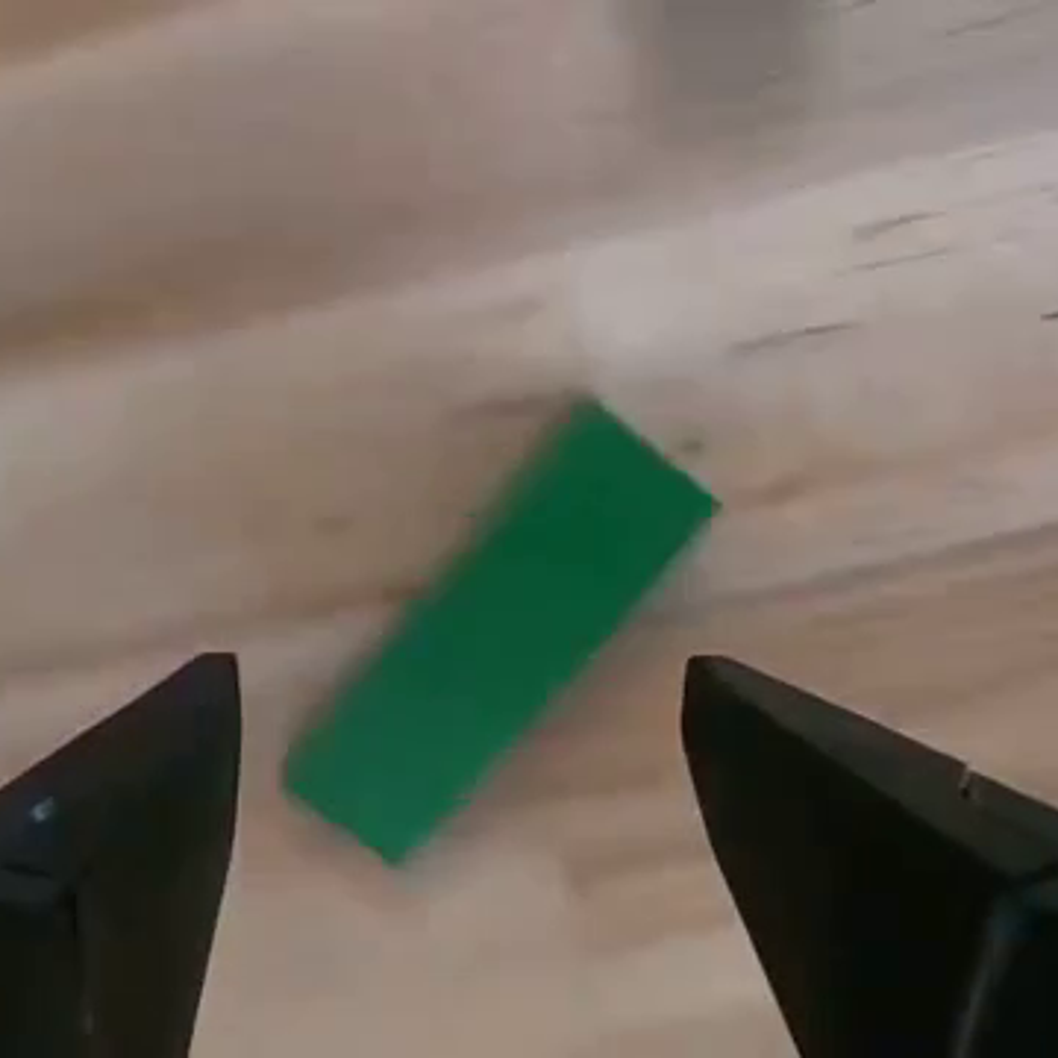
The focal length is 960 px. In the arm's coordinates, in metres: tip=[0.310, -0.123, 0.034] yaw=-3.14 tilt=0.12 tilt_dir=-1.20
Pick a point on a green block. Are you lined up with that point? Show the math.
Green block: pixel (595, 524)
Where the gripper would land: (479, 587)
Gap right in the picture: about 0.017 m
Gap up in the picture: about 0.010 m
Picture right, in the arm's axes = (cos(yaw), sin(yaw)) = (cos(-3.14), sin(-3.14)) = (-1.000, -0.002)
Picture up, in the arm's axes = (-sin(yaw), cos(yaw)) = (0.002, -1.000)
Move = gap right * picture right + gap up * picture up = 0.017 * (-1.000, -0.002) + 0.010 * (0.002, -1.000) = (-0.017, -0.010) m
Goal = tip + move = (0.310, -0.123) + (-0.017, -0.010) = (0.293, -0.133) m
Length of the move = sqrt((-0.017)^2 + (-0.010)^2) = 0.01972 m
Lined up (within 0.02 m)? 0.01972 < 0.02, so yes
